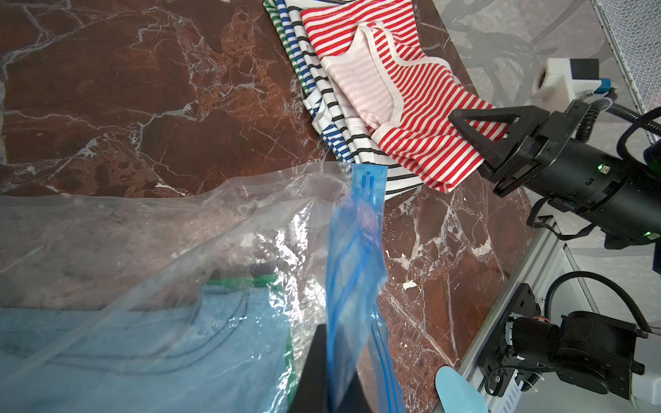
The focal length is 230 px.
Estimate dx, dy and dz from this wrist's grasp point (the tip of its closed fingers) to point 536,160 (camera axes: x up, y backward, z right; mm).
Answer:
(89, -116, 189)

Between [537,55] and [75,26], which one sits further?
[537,55]

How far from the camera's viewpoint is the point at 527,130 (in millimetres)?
226

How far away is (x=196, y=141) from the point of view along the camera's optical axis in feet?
0.837

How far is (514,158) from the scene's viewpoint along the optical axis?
0.223 meters

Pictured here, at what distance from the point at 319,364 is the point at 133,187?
24.9 cm

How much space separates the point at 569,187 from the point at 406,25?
318 mm

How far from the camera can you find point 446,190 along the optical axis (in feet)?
0.870

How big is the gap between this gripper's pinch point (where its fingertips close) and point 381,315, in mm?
248

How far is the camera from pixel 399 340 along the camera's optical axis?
12.90 inches

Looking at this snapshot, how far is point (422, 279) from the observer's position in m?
0.363

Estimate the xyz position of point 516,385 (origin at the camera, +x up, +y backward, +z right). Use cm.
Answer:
(-30.4, -41.5, 33.8)

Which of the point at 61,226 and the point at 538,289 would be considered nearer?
the point at 61,226

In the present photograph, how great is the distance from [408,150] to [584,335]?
1.130 ft

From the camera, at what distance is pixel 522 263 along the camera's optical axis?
1.590ft

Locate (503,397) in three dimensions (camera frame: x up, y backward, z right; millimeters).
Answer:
(-307, -394, 297)

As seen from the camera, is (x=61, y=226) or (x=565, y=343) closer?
(x=61, y=226)

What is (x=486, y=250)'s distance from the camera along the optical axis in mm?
441

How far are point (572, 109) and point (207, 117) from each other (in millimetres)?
362

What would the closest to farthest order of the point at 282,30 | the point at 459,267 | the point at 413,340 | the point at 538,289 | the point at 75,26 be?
the point at 75,26 < the point at 282,30 < the point at 413,340 < the point at 459,267 < the point at 538,289

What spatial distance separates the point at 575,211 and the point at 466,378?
288 millimetres

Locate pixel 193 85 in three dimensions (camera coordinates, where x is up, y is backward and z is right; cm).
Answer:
(12.7, -26.3, -15.3)

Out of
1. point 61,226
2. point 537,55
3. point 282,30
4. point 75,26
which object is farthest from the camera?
point 537,55

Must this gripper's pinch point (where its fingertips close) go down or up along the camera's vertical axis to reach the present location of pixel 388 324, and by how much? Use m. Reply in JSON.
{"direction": "down", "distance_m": 0.106}

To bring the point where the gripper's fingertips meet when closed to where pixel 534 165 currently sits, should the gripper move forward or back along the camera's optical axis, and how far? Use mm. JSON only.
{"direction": "forward", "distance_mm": 123}

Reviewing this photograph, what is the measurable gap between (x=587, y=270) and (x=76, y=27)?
3.303 feet

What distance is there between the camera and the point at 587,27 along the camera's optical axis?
0.399 m
